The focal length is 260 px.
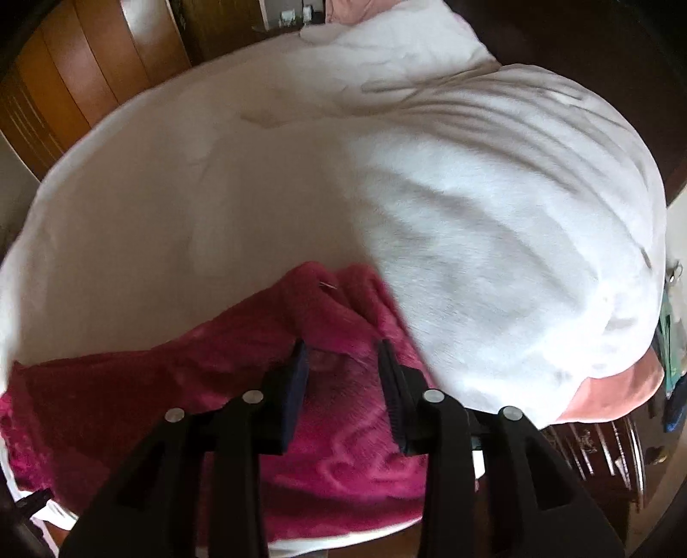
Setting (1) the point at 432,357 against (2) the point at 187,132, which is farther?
(2) the point at 187,132

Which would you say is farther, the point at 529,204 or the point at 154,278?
the point at 154,278

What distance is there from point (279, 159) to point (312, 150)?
1.39 inches

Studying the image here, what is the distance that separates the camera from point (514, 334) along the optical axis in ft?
0.494

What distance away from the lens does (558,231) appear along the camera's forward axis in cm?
15.6

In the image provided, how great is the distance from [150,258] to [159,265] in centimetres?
2.1

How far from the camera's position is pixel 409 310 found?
15.6 centimetres

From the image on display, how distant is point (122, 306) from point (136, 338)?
0.171 ft

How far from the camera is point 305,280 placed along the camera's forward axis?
0.143 metres

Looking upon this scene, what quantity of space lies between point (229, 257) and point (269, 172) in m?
0.090

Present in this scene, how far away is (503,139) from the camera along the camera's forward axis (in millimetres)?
189

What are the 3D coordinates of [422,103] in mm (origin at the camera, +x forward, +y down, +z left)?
(274, -233, -104)

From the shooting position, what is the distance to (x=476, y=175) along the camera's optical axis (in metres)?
0.176

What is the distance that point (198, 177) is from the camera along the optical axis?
0.302 meters

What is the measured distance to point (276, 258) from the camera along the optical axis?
0.651 feet

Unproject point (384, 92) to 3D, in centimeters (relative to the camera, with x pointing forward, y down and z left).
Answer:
(33.8, -30.2, -6.6)

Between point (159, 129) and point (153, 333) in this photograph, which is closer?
point (153, 333)
